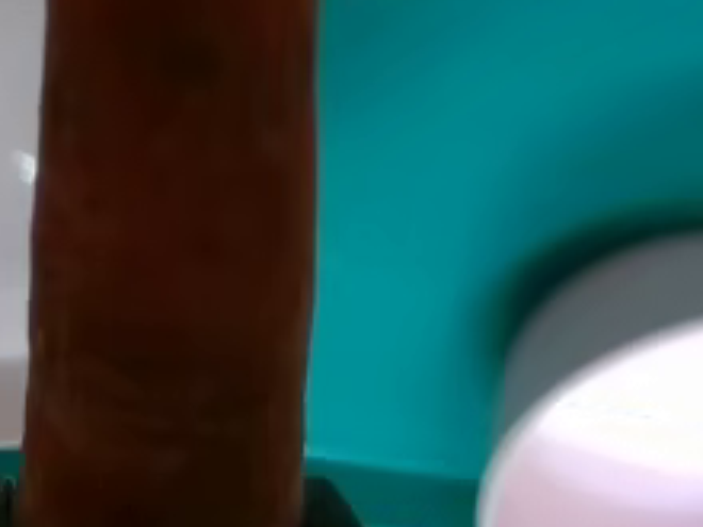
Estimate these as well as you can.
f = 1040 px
What's the depth of point (180, 241) in this frame? [inches]

2.8

Camera distance of point (266, 365)? [inches]

3.0

Tell me the distance between point (180, 241) and point (174, 410). [inches]

0.5

